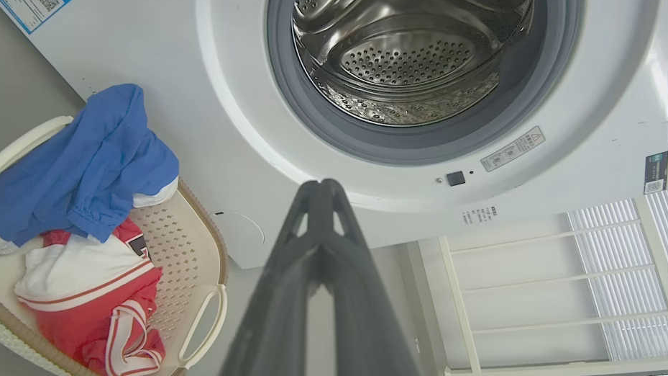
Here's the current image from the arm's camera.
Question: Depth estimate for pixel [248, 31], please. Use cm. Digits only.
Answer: 42.3

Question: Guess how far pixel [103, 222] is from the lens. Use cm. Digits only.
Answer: 40.9

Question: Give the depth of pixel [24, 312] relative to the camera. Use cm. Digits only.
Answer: 39.3

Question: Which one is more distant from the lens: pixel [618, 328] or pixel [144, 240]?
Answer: pixel [618, 328]

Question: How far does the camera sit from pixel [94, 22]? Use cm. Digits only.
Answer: 42.5

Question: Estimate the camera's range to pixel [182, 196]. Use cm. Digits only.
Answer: 49.6

